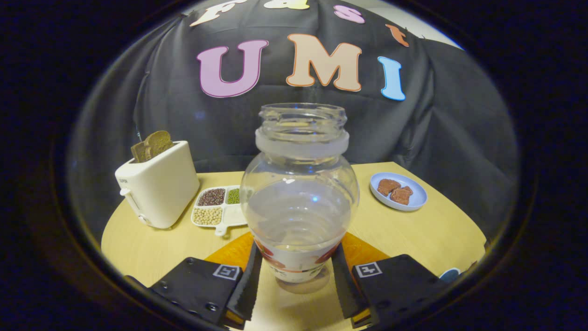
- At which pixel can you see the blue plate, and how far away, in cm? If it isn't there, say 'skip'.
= (398, 191), 36.9 cm
